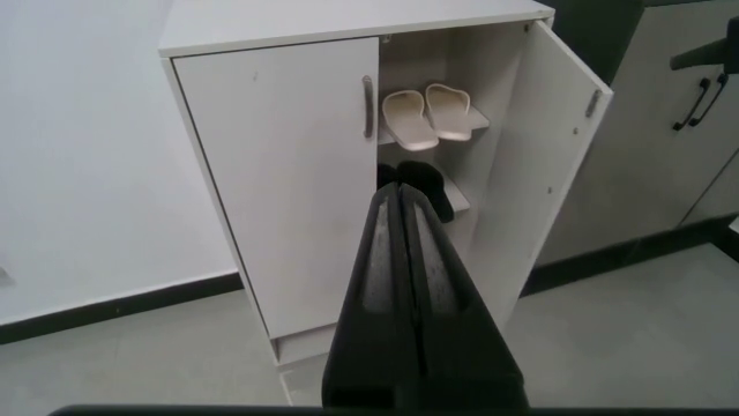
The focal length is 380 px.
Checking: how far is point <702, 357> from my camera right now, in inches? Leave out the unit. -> 43.9
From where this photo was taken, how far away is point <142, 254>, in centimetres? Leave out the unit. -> 104.4
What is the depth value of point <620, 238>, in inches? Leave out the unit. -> 46.8
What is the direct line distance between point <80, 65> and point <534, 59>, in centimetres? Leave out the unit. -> 83.7
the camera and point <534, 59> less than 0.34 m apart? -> No
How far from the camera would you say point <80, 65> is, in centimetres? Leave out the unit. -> 72.1
